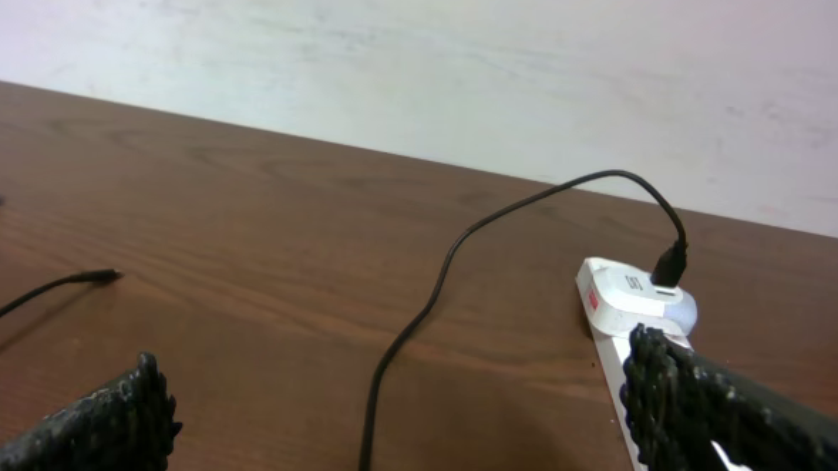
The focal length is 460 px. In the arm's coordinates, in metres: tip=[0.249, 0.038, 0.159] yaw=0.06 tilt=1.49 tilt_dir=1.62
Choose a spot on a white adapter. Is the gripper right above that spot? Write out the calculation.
White adapter: at (638, 296)
Spot straight below the gripper: below the image
Gap right in the image ≈ 0.188 m
Gap up in the image ≈ 0.186 m
Image right, in the arm's axes = (cos(yaw), sin(yaw)) = (cos(0.06), sin(0.06)) = (0.998, 0.060)
Image up, in the arm's axes = (-sin(yaw), cos(yaw)) = (-0.060, 0.998)
Move = gap right × image right + gap up × image up = 0.188 × (0.998, 0.060) + 0.186 × (-0.060, 0.998) = (0.176, 0.197) m
Target = tip + move = (0.249, 0.038) + (0.176, 0.197) = (0.425, 0.235) m
Length of the move = √(0.176² + 0.197²) = 0.264 m
Lined up (within 0.02 m)? 0.264 ≥ 0.02, so no
